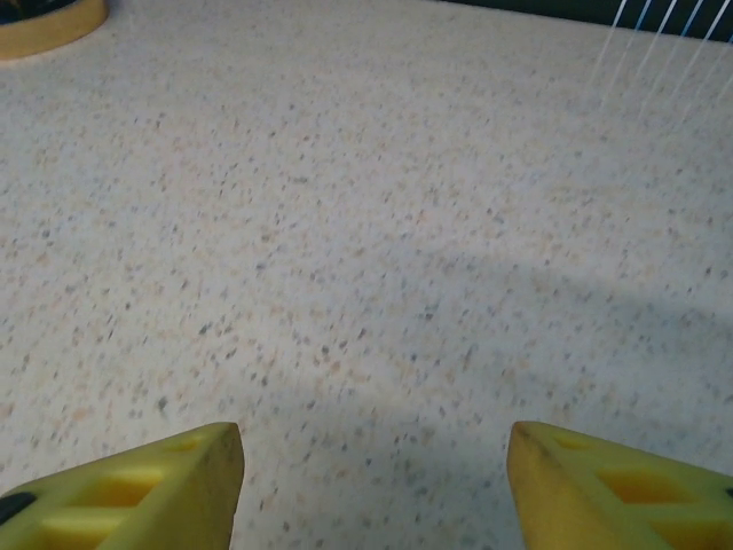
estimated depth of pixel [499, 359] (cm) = 16.7
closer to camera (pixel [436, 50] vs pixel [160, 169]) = pixel [160, 169]
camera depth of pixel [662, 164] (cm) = 25.1
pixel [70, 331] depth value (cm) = 17.0
